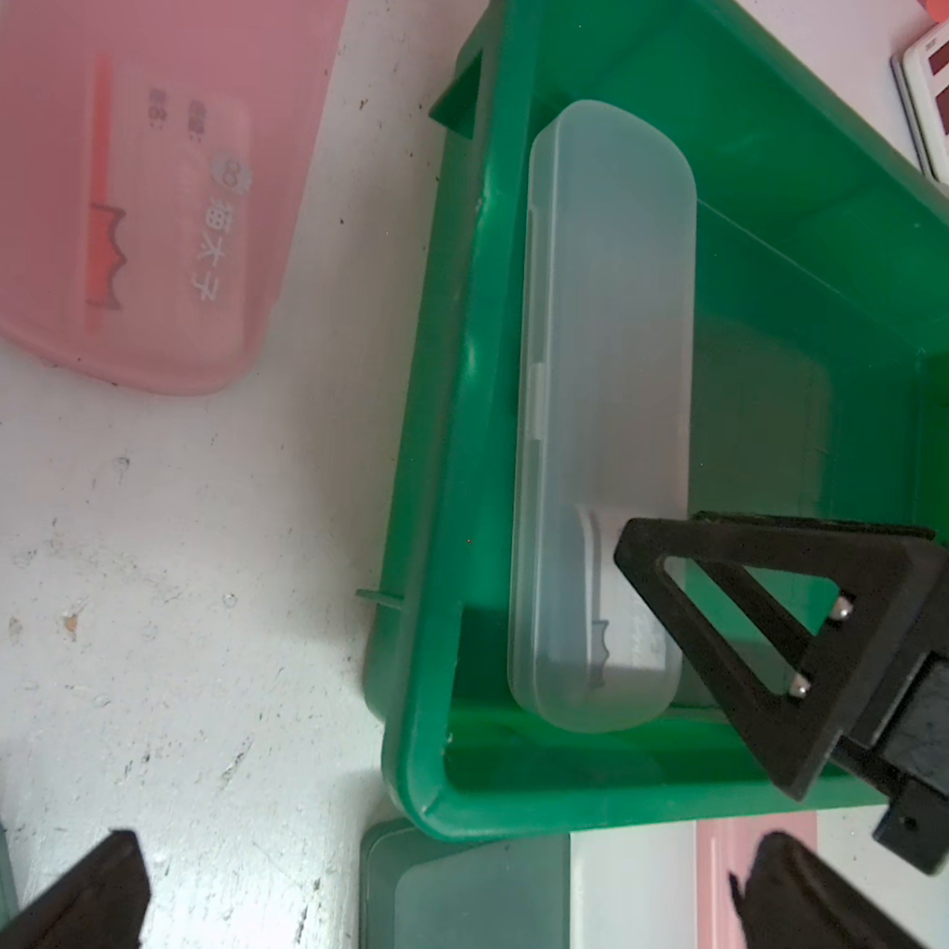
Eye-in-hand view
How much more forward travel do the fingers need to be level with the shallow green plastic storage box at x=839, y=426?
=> It's 0.257 m.
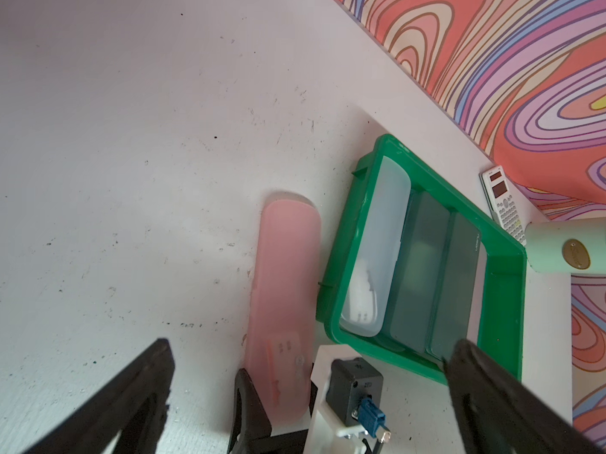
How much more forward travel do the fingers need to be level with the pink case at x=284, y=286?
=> It's 0.188 m.
